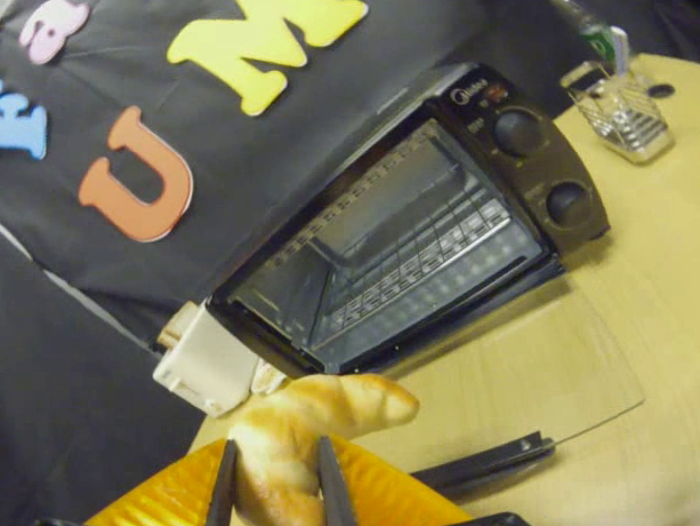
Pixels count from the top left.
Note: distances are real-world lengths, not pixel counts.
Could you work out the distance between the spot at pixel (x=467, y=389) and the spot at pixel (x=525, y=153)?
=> 210 millimetres
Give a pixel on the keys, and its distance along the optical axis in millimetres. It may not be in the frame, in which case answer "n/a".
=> n/a
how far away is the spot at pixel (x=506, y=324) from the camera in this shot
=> 307 millimetres
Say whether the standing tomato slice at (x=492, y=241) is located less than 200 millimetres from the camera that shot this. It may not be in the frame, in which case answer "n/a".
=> n/a
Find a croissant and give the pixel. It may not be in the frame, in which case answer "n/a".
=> (x=299, y=449)
